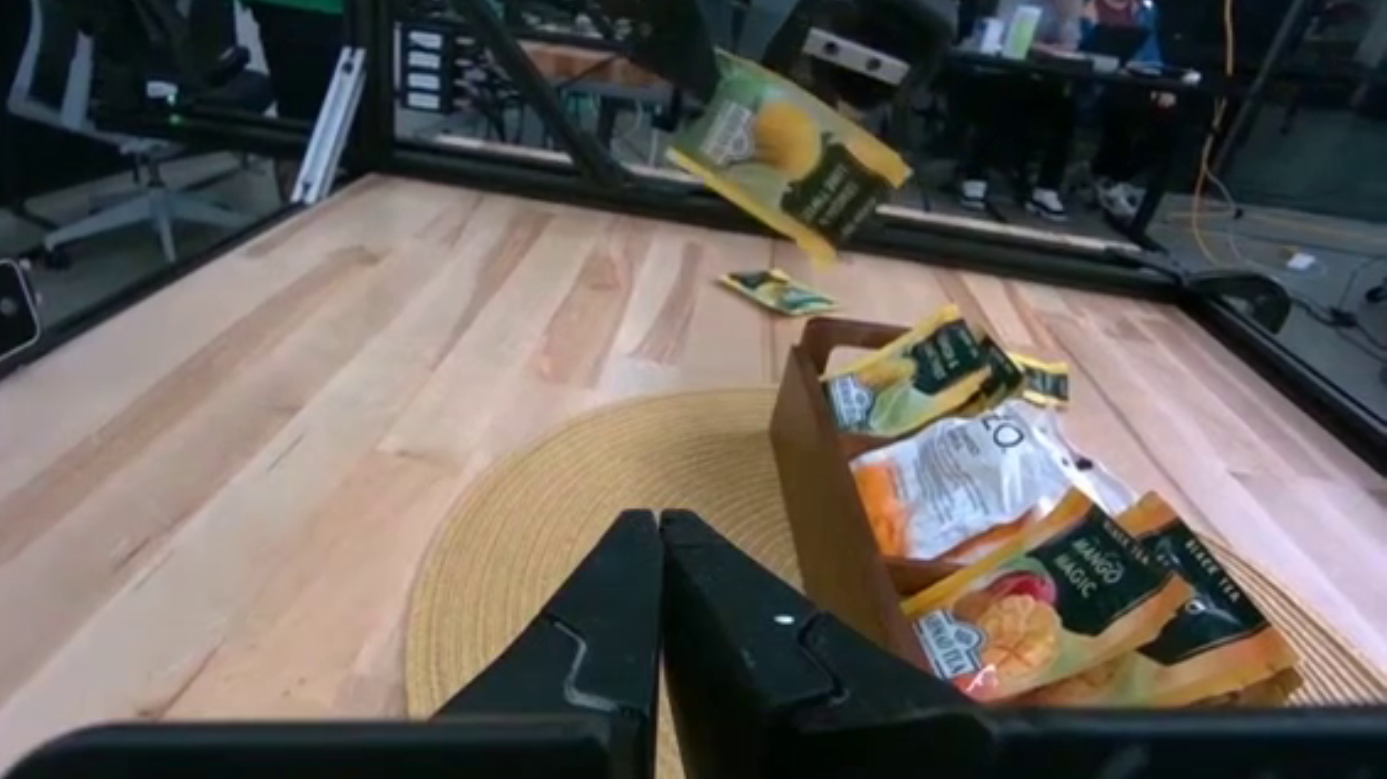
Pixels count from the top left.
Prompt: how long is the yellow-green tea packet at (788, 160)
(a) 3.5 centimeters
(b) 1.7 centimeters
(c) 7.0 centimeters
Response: (c) 7.0 centimeters

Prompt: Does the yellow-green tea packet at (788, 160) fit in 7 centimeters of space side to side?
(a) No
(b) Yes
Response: (b) Yes

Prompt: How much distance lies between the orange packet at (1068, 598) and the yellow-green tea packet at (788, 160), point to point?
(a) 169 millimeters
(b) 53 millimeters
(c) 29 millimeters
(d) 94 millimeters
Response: (a) 169 millimeters

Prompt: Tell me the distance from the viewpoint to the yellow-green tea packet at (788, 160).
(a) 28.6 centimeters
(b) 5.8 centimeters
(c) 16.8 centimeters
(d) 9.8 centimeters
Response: (a) 28.6 centimeters

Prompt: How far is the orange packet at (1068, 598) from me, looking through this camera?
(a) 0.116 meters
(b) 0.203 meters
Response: (b) 0.203 meters

